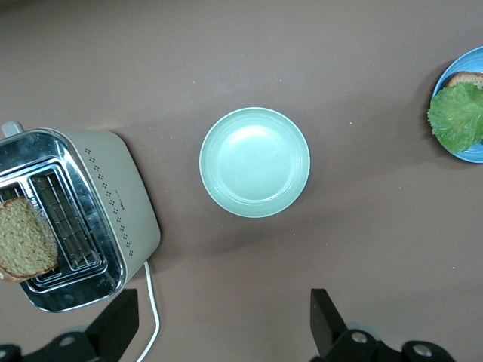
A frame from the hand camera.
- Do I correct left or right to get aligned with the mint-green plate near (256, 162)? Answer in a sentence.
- With the gripper as reference, the mint-green plate near (256, 162) sits to the right.
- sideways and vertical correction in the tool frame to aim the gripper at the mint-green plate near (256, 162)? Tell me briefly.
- Go 0.032 meters right and 0.069 meters up.
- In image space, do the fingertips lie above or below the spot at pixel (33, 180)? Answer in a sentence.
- In the image, the fingertips are below the spot at pixel (33, 180).
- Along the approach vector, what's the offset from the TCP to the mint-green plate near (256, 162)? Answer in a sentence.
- The approach-axis offset between the TCP and the mint-green plate near (256, 162) is 0.387 meters.
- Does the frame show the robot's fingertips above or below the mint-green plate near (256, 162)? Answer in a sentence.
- The robot's fingertips appear below the mint-green plate near (256, 162) in the frame.
